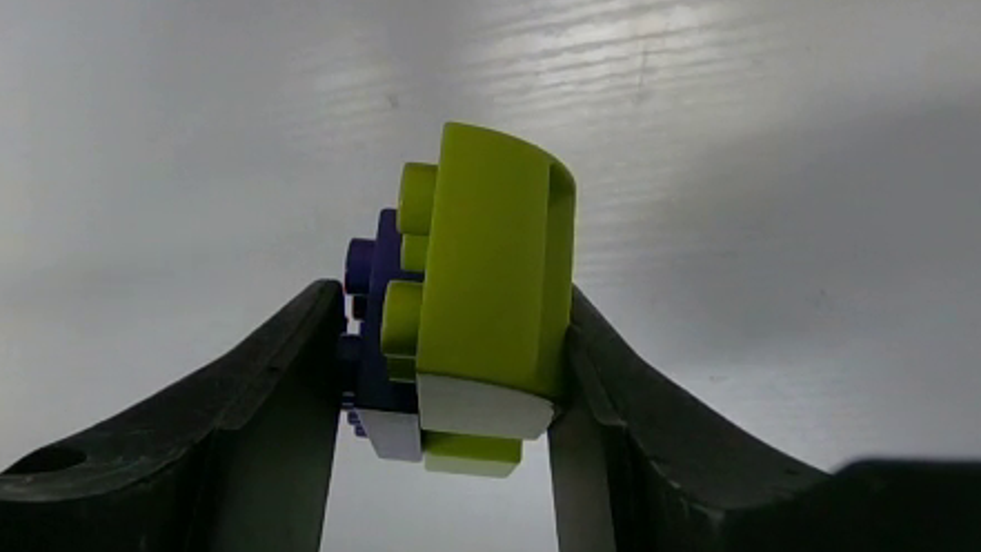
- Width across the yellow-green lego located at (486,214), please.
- 2.2 cm
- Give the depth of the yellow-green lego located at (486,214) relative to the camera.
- 10.6 cm
